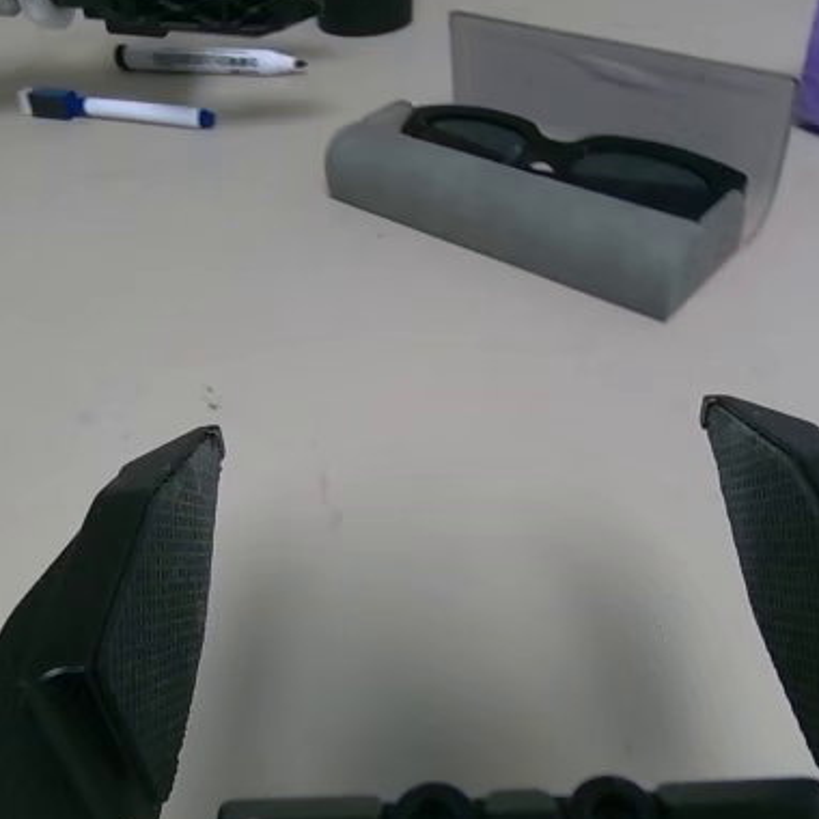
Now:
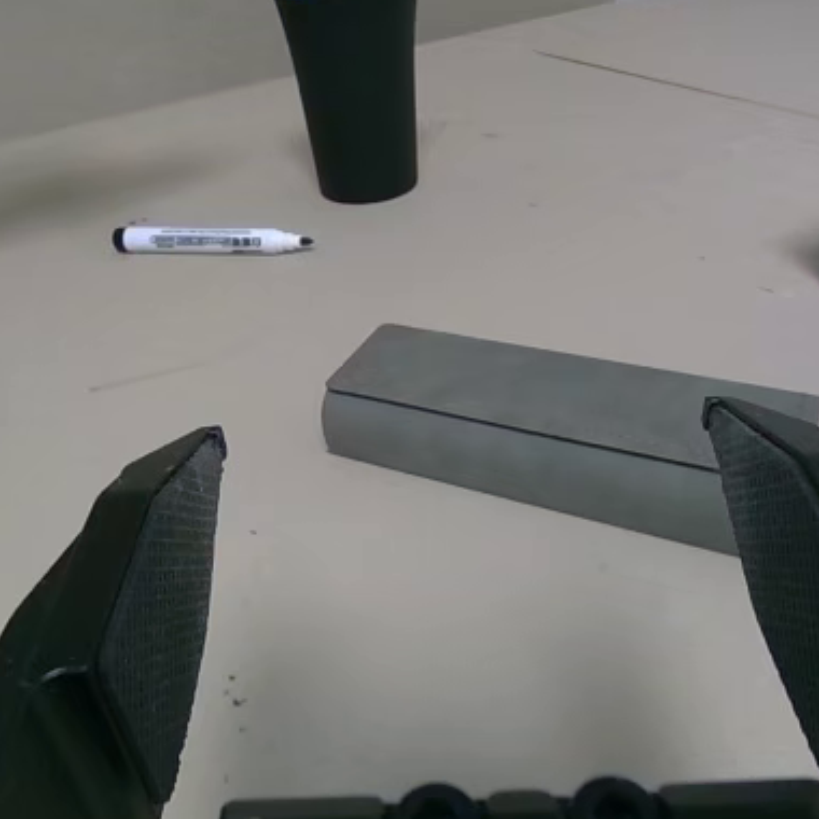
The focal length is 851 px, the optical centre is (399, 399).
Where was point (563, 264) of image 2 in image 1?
hidden
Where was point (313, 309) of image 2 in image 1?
[304, 123]
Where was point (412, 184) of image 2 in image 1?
[407, 21]
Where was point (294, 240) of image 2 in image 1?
[288, 62]
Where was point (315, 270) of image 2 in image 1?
[309, 100]
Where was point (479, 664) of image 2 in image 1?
[427, 391]
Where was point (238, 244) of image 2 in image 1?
[235, 64]
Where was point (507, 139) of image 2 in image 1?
out of view
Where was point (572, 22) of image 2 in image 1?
out of view
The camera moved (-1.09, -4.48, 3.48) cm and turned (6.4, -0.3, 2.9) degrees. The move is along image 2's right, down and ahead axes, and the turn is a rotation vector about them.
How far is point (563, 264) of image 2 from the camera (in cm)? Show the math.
In image 1: hidden, so can't triangulate
Depth: about 41.5 cm
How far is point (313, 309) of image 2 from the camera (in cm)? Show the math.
In image 1: (304, 123)
Lens distortion: small
Corrected for the turn = (304, 123) rotated by (-6.4, 0.3, -2.9) degrees = (300, 230)
Disparity in y = 230 - 309 = -79 px
Pixels from centre = 230 - 399 = -169 px
Depth = (focal length * move down - pixels from centre * move ahead) / disparity = (851 * (-4.48) - (-169) * 3.48) / (-79) = (-3812.48 - (-588.12)) / (-79) = -3224.36 / (-79) = 40.8 cm
